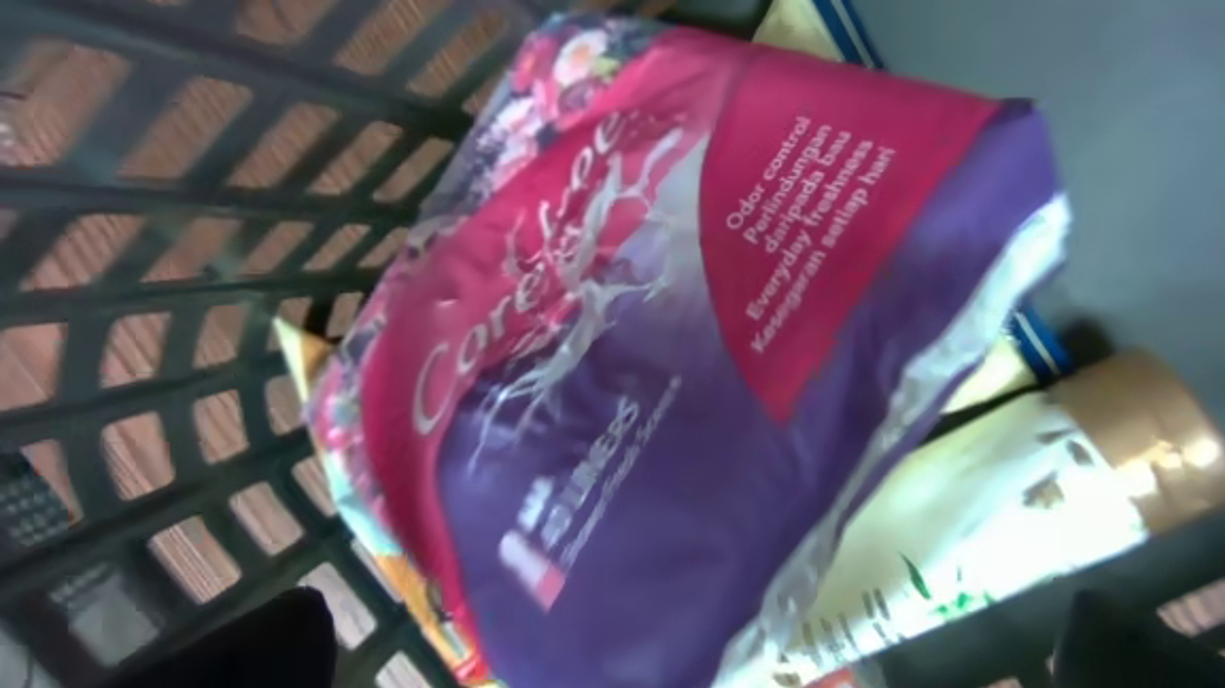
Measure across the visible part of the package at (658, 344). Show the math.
Physical size ≈ 12.8 cm
Opposite edges: (459, 632), (851, 66)
Apparent size = √((851 − 459)² + (632 − 66)²) = 688 px
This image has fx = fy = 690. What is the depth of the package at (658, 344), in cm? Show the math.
Depth = focal length × physical size / apparent size = 690 × 12.8 / 688 = 12.8 cm
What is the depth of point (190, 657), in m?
0.07
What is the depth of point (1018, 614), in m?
0.23
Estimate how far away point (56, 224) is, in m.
0.12
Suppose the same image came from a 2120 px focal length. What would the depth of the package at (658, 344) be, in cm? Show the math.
Depth = focal length × physical size / apparent size = 2120 × 12.8 / 688 = 39.4 cm
